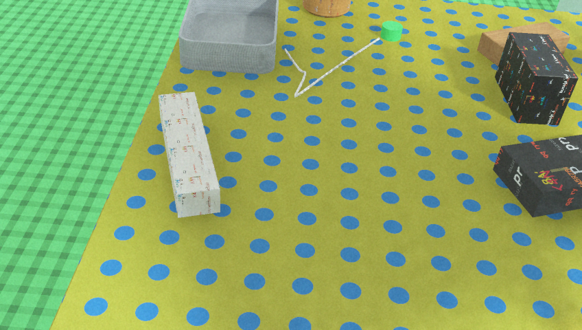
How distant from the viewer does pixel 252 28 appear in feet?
3.308

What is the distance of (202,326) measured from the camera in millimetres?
560

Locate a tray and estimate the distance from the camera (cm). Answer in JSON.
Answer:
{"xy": [229, 28], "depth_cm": 100.3}

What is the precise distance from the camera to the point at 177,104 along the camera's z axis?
768 millimetres

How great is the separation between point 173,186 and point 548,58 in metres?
0.535

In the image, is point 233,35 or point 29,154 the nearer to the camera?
point 233,35

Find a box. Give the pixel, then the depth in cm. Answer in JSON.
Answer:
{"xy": [189, 156], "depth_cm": 69.1}

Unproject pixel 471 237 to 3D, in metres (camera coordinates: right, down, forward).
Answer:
(0.198, 0.080, 0.673)

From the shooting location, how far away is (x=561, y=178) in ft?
2.301

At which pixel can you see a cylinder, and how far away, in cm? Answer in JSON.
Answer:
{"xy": [391, 31], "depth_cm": 100.1}

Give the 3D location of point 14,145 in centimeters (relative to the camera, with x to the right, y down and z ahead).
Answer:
(-82.7, -5.9, 183.4)

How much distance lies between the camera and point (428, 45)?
39.77 inches

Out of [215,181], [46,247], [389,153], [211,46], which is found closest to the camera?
[215,181]

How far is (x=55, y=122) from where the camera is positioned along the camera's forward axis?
1936 mm

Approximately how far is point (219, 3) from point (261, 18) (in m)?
0.074

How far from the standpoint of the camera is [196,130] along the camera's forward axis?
2.394ft

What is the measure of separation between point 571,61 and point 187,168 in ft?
2.236

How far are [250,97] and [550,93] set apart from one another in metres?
0.407

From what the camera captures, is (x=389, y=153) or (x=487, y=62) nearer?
(x=389, y=153)

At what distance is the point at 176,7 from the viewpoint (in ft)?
8.576
